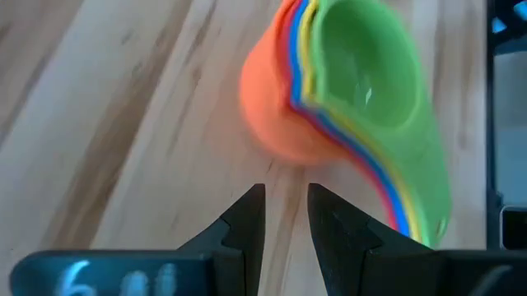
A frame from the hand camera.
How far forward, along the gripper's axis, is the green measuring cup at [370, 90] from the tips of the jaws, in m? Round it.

0.04 m

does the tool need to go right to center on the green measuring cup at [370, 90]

yes

